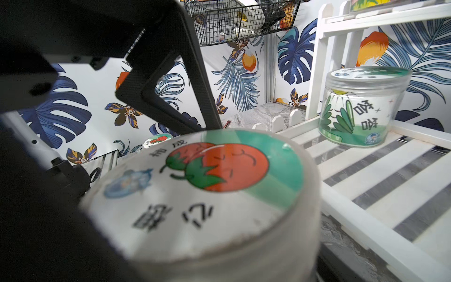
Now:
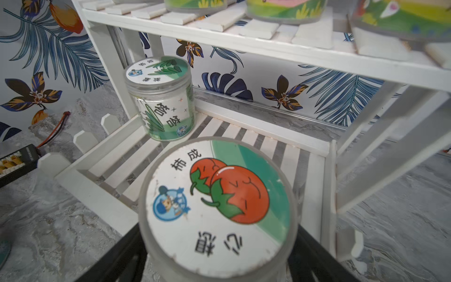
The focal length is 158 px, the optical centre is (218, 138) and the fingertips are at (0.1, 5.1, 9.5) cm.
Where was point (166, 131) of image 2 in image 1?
[354, 134]
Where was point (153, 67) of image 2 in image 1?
[359, 71]
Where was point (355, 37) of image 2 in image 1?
out of view
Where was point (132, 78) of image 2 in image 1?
[339, 76]
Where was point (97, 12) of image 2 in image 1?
[342, 22]
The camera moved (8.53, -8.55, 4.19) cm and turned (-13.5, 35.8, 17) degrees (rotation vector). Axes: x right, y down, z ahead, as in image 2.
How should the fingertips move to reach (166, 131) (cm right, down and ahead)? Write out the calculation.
In image 1: (354, 134)
Lens distortion: small
With the camera's turn undone = (354, 134) rotated by (13.5, -35.8, -17) degrees = (225, 81)
Shift in x = 225 − 166 = 59 px
Pixels from centre = 225 − 218 = 7 px
Depth = (focal length × move right − pixels from centre × move ahead) / shift = (158 × 8.53 − 7 × 4.19) / 59 = (1347.74 − 29.33) / 59 = 1318.41 / 59 = 22.3 cm
Right of the camera = (x − centre x) × depth / focal length = (166 − 218) × 22.3 / 158 = -7.3 cm
Down from the camera = (y − centre y) × depth / focal length = (131 − 138) × 22.3 / 158 = -1.0 cm
From the fingertips = (right, down, depth) − fingertips = (-7.3, -1.0, 22.3) − (0.1, 5.1, 9.5) = (-7.4, -6.1, 12.8) cm
Would closing now pinch that exact spot? no
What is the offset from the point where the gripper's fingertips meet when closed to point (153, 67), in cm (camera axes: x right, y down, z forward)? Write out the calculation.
In image 1: (359, 71)
Lens distortion: small
With the camera's turn undone = (359, 71) rotated by (13.5, -35.8, -17) degrees = (218, 23)
Shift in x = 218 − 153 = 65 px
Pixels from centre = 218 − 218 = 0 px
Depth = (focal length × move right − pixels from centre × move ahead) / shift = (158 × 8.53 − 0 × 4.19) / 65 = (1347.74 − 0) / 65 = 1347.74 / 65 = 20.7 cm
Right of the camera ≈ -8.5 cm
Down from the camera ≈ -8.7 cm
From the fingertips = (right, down, depth) − fingertips = (-8.5, -8.7, 20.7) − (0.1, 5.1, 9.5) = (-8.6, -13.8, 11.2) cm
Would closing now pinch that exact spot? no
